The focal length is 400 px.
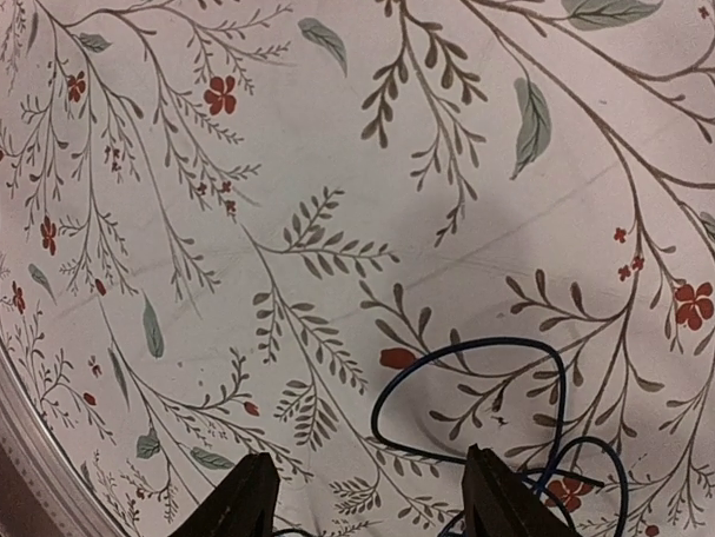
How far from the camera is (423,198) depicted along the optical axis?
108 mm

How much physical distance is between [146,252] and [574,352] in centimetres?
15.2

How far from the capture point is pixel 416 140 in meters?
0.11

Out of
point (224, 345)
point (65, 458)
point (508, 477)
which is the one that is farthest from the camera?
point (65, 458)

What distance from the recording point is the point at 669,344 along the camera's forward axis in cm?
9.4

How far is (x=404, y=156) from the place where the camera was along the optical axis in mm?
107

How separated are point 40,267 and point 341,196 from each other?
17.2 cm

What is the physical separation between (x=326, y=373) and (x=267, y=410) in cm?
3.0

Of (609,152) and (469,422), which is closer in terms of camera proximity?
(609,152)

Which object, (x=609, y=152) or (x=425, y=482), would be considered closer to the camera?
(x=609, y=152)

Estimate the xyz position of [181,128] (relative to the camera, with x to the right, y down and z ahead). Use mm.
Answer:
(-62, -49, 126)

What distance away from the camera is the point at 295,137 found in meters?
0.12

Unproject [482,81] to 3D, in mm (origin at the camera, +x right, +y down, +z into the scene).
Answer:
(34, -51, 97)

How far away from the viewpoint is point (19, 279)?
176mm

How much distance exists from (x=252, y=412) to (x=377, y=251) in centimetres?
7.8

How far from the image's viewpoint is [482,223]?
0.345 ft

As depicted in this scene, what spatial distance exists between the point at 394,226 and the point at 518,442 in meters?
0.08

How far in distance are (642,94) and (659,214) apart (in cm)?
3.4

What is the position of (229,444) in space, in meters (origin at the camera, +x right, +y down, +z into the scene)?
(-0.052, 0.071, 0.147)

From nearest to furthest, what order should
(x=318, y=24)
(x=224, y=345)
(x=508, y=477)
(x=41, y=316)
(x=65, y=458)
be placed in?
(x=508, y=477)
(x=318, y=24)
(x=224, y=345)
(x=41, y=316)
(x=65, y=458)

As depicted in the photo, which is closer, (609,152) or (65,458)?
(609,152)

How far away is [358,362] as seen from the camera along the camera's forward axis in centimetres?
12.3

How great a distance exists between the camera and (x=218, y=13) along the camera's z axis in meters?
0.11
